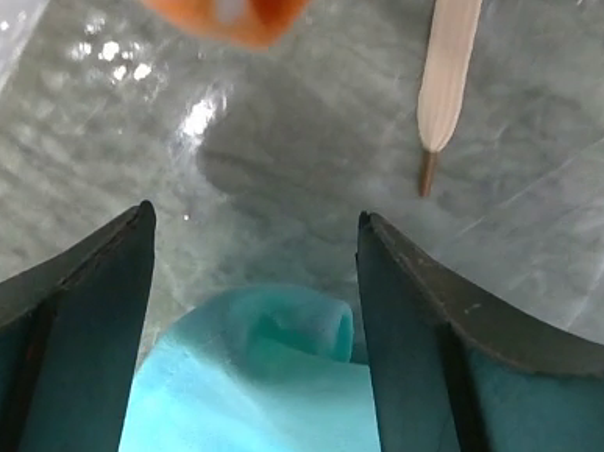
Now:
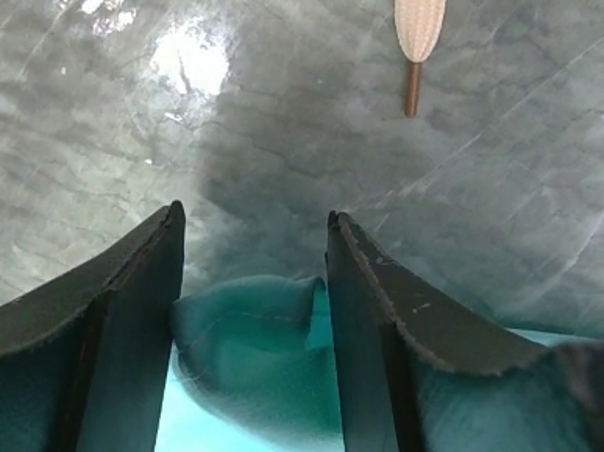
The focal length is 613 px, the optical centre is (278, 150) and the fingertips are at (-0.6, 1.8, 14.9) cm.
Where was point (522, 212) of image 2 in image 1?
[515, 290]
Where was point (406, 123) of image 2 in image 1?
[419, 203]
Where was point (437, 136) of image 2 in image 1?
[445, 216]
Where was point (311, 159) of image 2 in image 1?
[331, 227]
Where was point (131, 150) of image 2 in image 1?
[170, 205]
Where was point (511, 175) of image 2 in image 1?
[507, 256]
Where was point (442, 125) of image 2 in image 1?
[450, 207]
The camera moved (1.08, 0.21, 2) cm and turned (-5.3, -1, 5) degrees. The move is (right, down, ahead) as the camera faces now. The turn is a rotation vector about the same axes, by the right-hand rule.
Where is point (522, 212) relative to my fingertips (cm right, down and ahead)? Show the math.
Same point in image 1: (515, 290)
Lens distortion: small
With the camera's turn undone = (515, 290) rotated by (5.3, 1, -5) degrees = (532, 211)
Shift in x = 532 − 522 = 10 px
Pixels from centre = 532 − 278 = 254 px
Depth = (focal length × move right − pixels from centre × move ahead) ÷ shift = (613 × 1.08 − 254 × 2) ÷ 10 = (662.04 − 508) ÷ 10 = 154.04 ÷ 10 = 15.4 cm
Right of the camera = (x − centre x) × depth ÷ focal length = (522 − 278) × 15.4 ÷ 613 = 6.1 cm
Down from the camera = (y − centre y) × depth ÷ focal length = (212 − 150) × 15.4 ÷ 613 = 1.6 cm
Offset = (right, down, depth) − fingertips = (6.1, 1.6, 15.4) − (-0.6, 1.8, 14.9) = (6.7, -0.2, 0.5) cm
Is that point where the fingertips would close? no
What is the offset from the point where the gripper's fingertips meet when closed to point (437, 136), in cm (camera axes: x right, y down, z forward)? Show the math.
Same point in image 1: (445, 216)
Lens distortion: small
With the camera's turn undone = (445, 216) rotated by (5.3, 1, -5) degrees = (458, 144)
Shift in x = 458 − 437 = 21 px
Pixels from centre = 458 − 278 = 180 px
Depth = (focal length × move right − pixels from centre × move ahead) ÷ shift = (613 × 1.08 − 180 × 2) ÷ 21 = (662.04 − 360) ÷ 21 = 302.04 ÷ 21 = 14.4 cm
Right of the camera = (x − centre x) × depth ÷ focal length = (437 − 278) × 14.4 ÷ 613 = 3.7 cm
Down from the camera = (y − centre y) × depth ÷ focal length = (136 − 150) × 14.4 ÷ 613 = -0.3 cm
Offset = (right, down, depth) − fingertips = (3.7, -0.3, 14.4) − (-0.6, 1.8, 14.9) = (4.3, -2.1, -0.5) cm
Is that point where the fingertips would close? maybe
